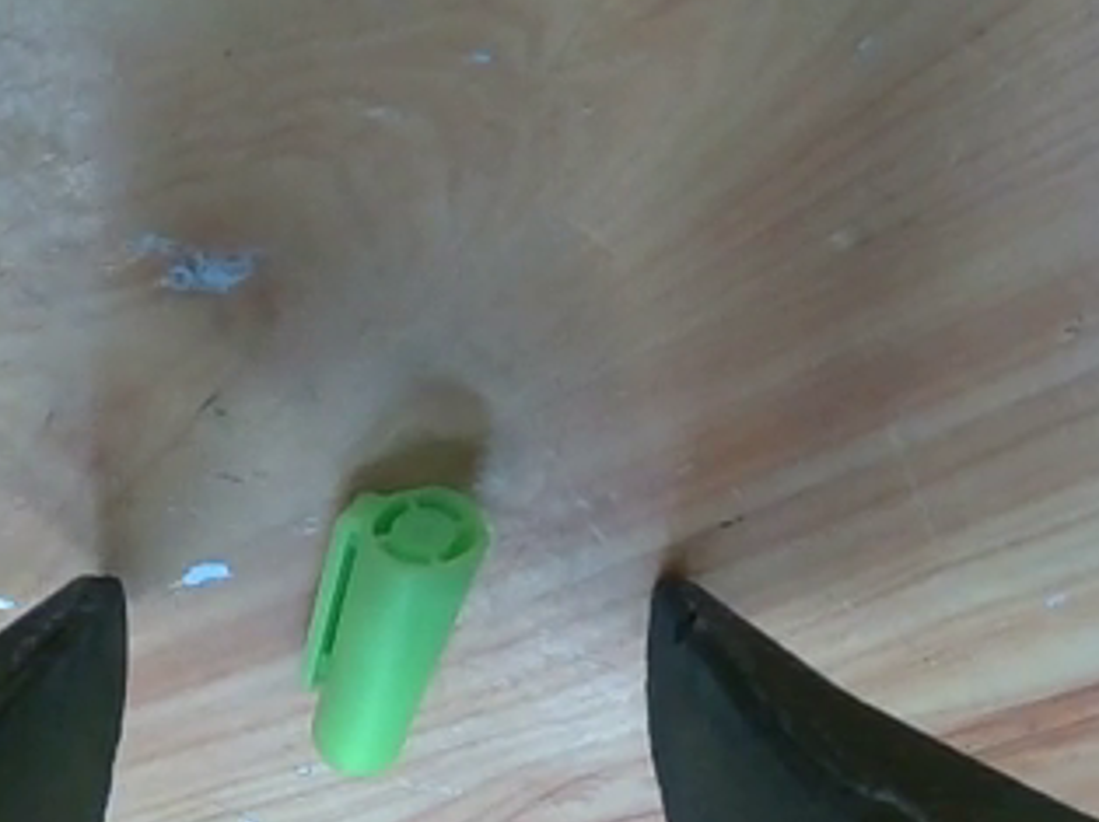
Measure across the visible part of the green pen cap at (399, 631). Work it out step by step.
Real size: about 1.5 cm
Opposite edges: (320, 598), (442, 650)
Size in the image = sqrt((442 - 320)^2 + (650 - 598)^2) = 133 px
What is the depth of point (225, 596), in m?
0.153
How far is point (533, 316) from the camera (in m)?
0.122
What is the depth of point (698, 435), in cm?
13.1
